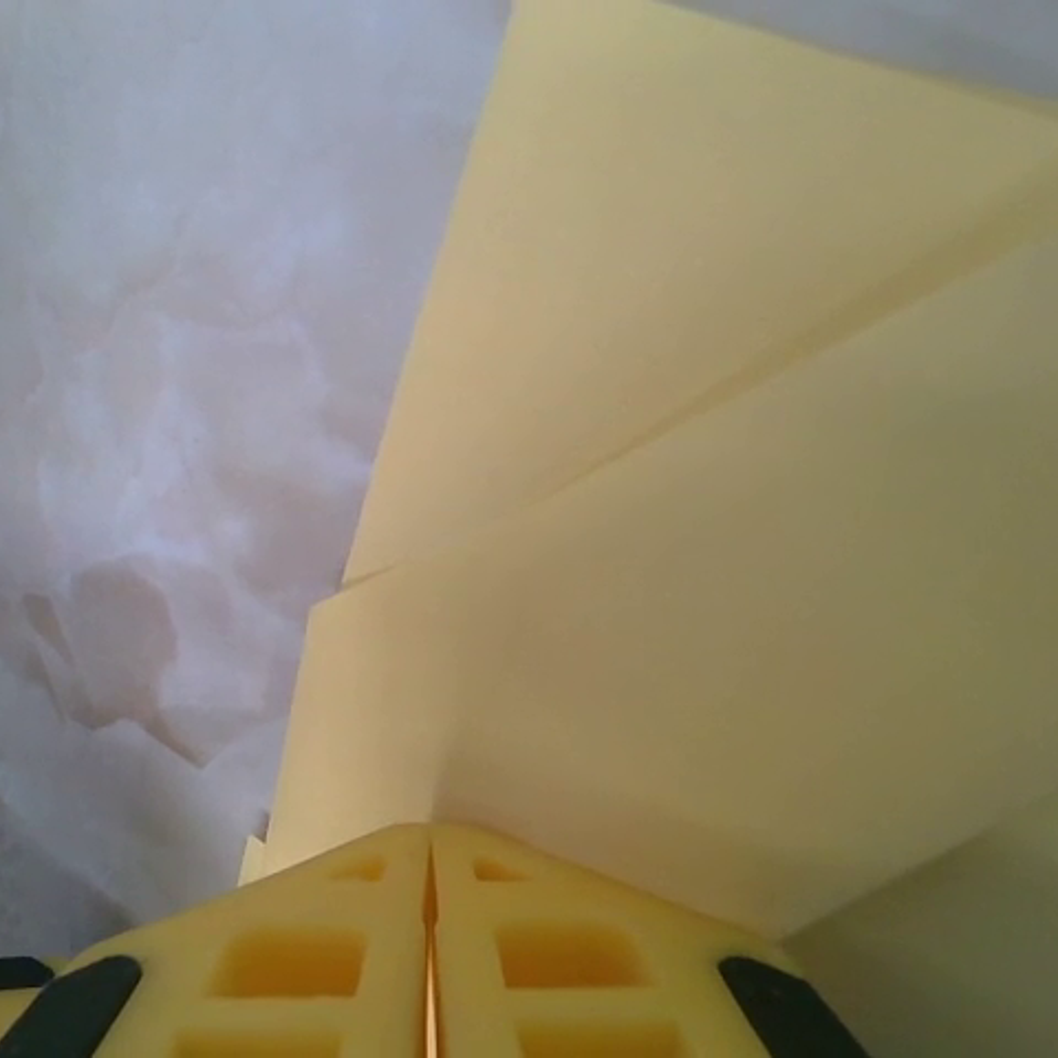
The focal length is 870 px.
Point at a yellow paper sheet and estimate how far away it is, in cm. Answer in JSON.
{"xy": [816, 633], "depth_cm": 6.5}
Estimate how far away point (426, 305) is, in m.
0.08
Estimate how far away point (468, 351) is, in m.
0.08
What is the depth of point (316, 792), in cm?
10.4
